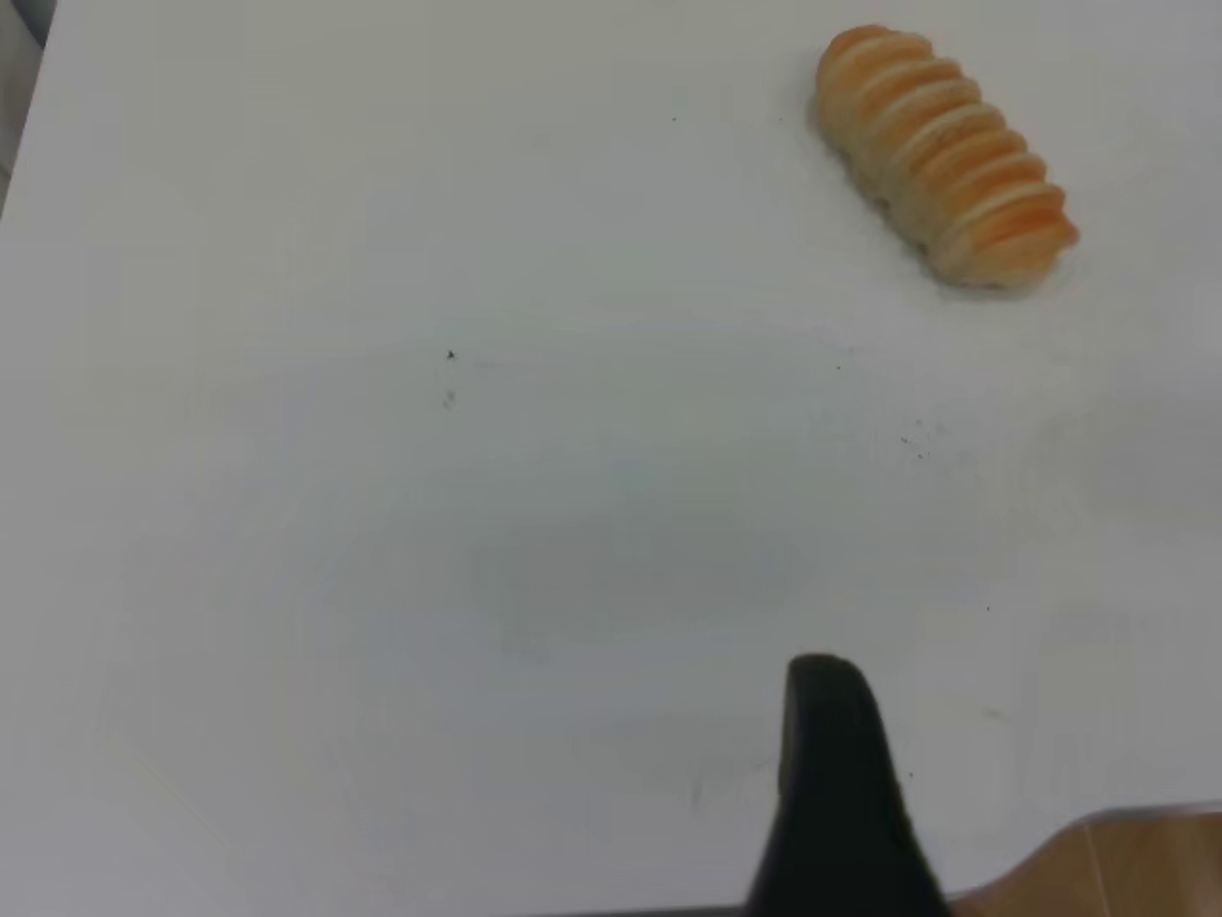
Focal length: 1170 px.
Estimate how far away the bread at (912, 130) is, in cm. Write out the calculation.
Real size: about 14.6 cm
Opposite edges: (832, 41), (1043, 275)
Size in pixels = sqrt((1043 - 832)^2 + (275 - 41)^2) = 315 px
Depth = focal length * real size / size in pixels = 1170 * 14.6 / 315 = 54.2 cm
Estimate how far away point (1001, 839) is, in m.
0.412
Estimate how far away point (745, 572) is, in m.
0.456
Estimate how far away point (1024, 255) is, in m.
0.481
